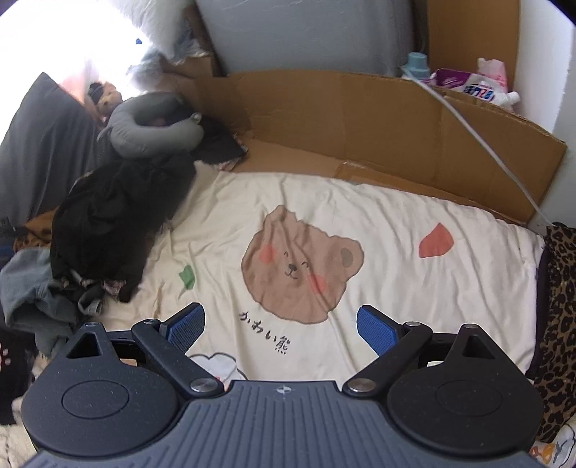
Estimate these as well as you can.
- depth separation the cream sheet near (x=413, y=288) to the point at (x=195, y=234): 17.2 cm
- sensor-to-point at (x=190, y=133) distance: 66.2 cm
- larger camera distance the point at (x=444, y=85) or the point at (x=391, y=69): the point at (x=391, y=69)
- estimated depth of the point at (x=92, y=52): 48.4 cm
